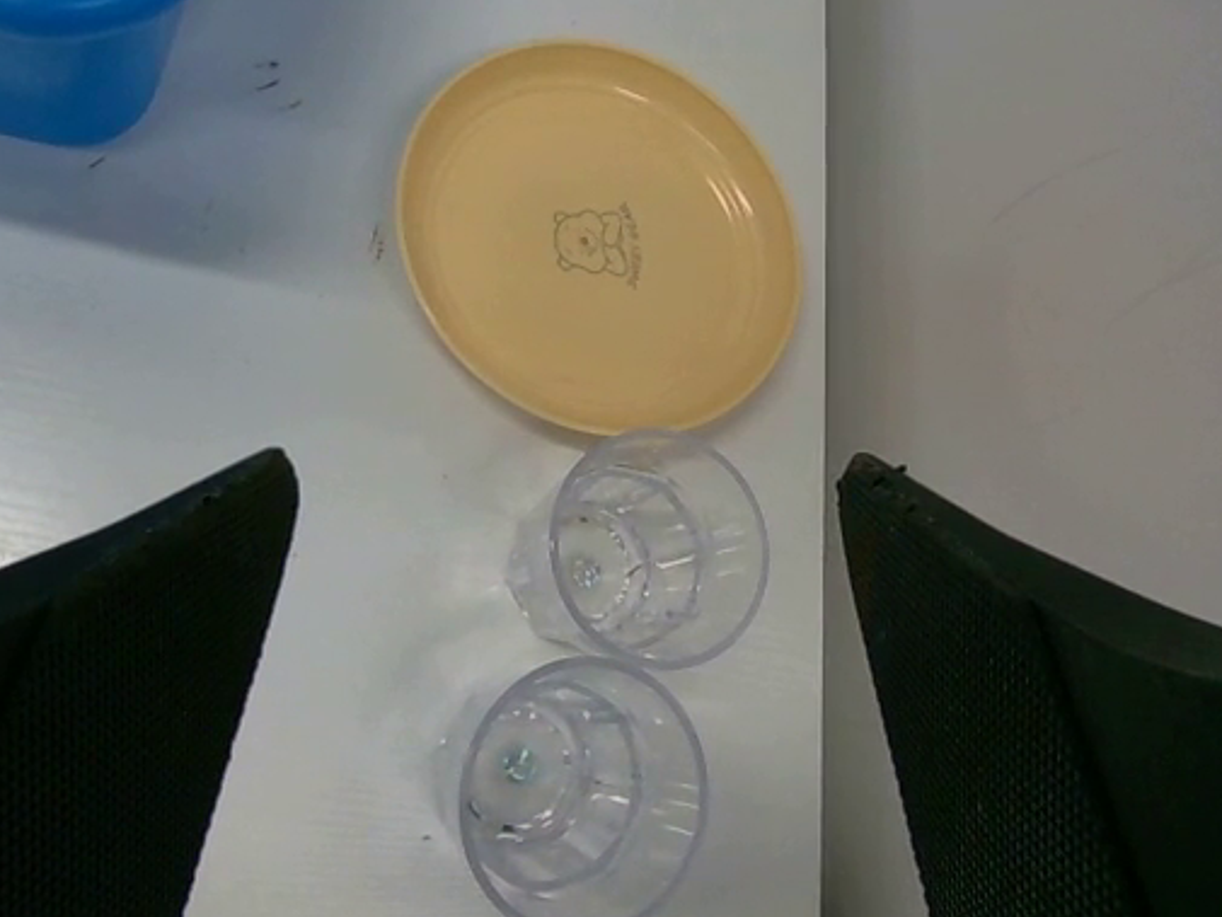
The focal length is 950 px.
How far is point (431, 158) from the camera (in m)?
0.438
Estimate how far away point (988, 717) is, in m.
0.093
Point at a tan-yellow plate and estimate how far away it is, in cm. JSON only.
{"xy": [601, 238], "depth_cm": 45.9}
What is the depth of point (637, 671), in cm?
39.9
